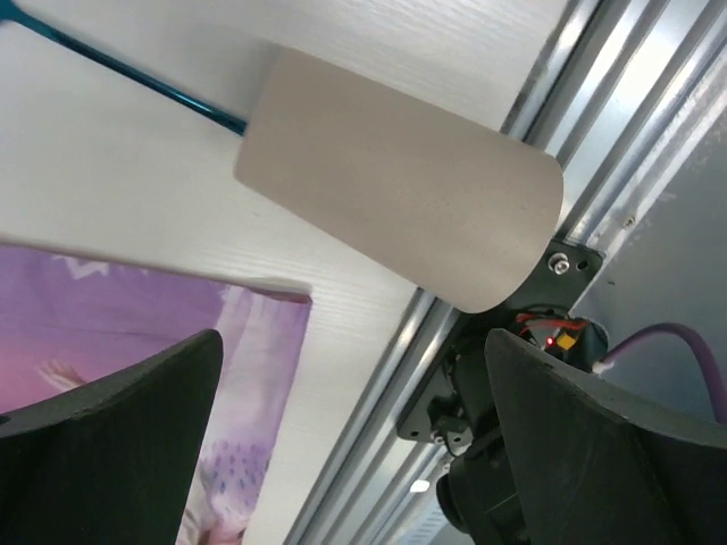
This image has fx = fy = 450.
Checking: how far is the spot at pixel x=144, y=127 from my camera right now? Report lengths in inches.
8.4
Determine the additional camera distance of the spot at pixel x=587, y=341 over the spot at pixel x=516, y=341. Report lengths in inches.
7.9
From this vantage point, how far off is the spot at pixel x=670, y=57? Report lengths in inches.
8.9
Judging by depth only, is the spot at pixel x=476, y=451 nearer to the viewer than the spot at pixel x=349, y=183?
No
